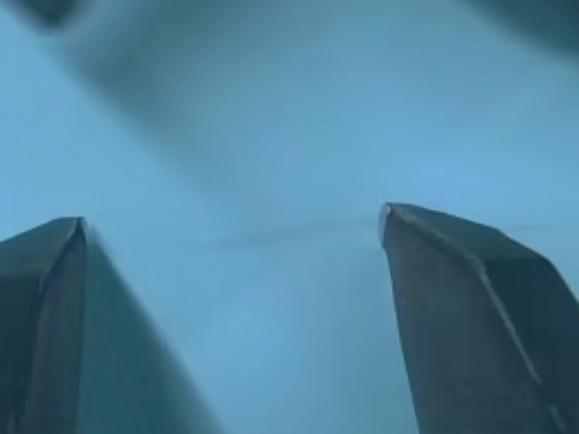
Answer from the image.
* **relative depth point x=330, y=80 wrt point x=47, y=244:** 3.2 cm
* **point x=242, y=244 depth value:** 10.5 cm
* **point x=12, y=294 camera distance:** 7.3 cm
* **distance camera to point x=540, y=432:** 6.8 cm
* **camera depth of point x=354, y=307:** 10.2 cm
* **depth reading for point x=452, y=364:** 8.4 cm
